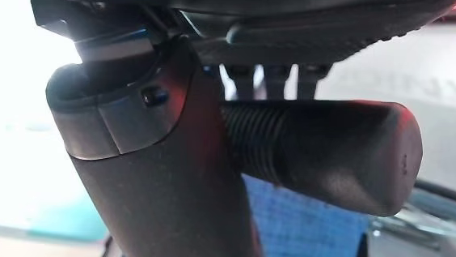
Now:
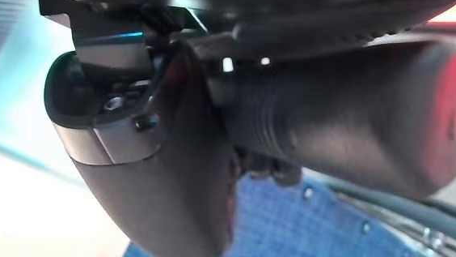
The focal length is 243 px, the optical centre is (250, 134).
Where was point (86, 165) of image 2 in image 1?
on the gripper
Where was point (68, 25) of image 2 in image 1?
on the gripper
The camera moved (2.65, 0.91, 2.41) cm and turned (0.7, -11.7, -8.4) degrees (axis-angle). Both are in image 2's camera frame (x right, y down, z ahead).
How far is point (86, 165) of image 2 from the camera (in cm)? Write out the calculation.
Match in image 1: it moves with the camera, so can't triangulate
Depth: about 6.1 cm
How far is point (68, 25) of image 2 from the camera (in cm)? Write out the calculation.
Match in image 1: it moves with the camera, so can't triangulate
Depth: about 5.9 cm
